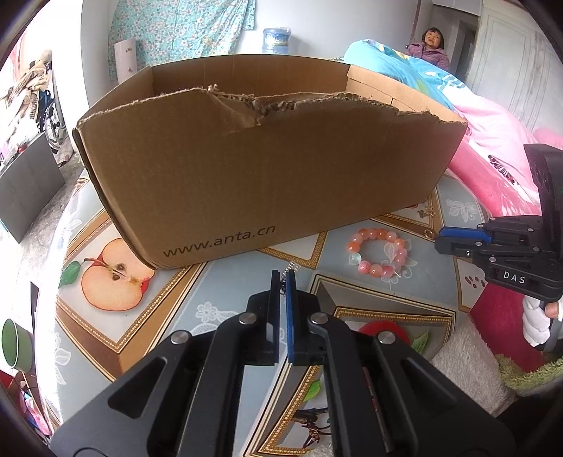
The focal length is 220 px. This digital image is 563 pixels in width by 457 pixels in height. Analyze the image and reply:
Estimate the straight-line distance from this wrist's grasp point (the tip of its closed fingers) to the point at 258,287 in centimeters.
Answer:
2.0

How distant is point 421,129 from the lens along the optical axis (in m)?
0.122

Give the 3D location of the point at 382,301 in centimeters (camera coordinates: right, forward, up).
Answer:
(7.2, 13.9, -5.7)

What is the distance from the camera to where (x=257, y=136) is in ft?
0.289

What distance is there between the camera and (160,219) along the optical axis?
102mm

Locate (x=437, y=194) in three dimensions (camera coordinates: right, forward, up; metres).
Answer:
(0.210, 0.237, 0.040)

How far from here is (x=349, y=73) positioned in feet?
0.900

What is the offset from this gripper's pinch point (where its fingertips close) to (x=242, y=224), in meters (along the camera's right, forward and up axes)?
(-0.025, 0.000, 0.034)

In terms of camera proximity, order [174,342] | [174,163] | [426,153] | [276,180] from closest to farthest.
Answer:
[174,342] < [174,163] < [276,180] < [426,153]

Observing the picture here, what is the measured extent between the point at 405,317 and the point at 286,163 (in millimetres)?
136

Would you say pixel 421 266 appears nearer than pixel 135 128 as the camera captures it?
No

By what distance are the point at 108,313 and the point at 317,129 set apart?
0.176 m

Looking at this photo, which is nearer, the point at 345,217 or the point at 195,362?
the point at 195,362

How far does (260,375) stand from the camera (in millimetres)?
101

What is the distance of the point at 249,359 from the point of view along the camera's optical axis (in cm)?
6.7

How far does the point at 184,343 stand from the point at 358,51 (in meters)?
0.719

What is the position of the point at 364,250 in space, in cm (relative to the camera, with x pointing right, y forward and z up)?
(6.7, 16.9, -2.2)

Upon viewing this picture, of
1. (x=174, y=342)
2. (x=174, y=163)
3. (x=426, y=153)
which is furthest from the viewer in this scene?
(x=426, y=153)

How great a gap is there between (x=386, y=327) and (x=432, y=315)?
0.048m

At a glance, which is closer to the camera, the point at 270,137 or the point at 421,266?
the point at 270,137

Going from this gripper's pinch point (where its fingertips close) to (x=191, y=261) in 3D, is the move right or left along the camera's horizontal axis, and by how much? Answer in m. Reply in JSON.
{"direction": "left", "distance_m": 0.064}

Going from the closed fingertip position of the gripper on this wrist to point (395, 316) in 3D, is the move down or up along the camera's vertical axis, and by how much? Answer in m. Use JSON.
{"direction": "down", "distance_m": 0.033}

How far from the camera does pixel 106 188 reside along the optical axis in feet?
0.240

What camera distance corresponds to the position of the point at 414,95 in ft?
0.633

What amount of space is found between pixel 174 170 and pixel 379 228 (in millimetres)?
168

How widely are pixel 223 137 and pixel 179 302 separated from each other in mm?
107

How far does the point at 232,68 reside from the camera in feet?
0.737
